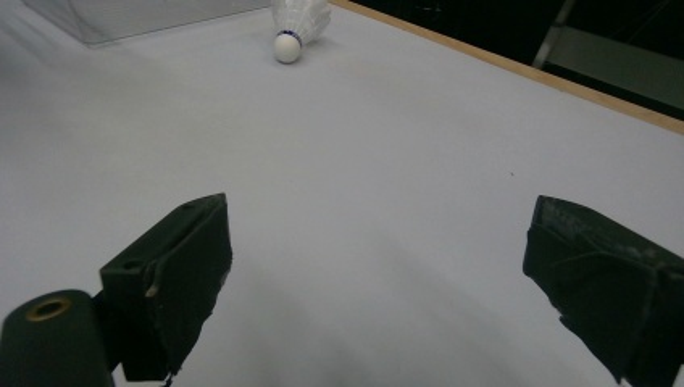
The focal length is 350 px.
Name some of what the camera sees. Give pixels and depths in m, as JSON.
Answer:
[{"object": "shuttlecock", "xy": [294, 24], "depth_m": 0.338}]

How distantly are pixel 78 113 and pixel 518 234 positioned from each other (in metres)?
0.309

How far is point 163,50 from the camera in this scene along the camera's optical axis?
13.07 inches

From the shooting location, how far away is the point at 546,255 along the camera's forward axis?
8.1 cm

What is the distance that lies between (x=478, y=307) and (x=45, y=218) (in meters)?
0.227

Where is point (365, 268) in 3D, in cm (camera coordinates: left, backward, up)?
(-1.2, -18.2, -3.9)

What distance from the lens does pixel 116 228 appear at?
0.183 meters

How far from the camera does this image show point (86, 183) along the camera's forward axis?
0.667 feet

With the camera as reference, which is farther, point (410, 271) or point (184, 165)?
point (184, 165)

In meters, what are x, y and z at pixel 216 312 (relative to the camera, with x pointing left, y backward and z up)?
(0.056, -0.157, -0.053)

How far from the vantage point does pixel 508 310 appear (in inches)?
6.80

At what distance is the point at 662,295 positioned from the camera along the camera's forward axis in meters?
0.057

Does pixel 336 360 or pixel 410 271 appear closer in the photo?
pixel 336 360

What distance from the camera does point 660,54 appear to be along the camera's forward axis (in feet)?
4.330

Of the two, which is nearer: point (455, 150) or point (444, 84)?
point (455, 150)

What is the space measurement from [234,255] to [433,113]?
20.6 centimetres

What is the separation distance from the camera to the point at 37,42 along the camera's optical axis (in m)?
0.319

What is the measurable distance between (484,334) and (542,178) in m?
0.142
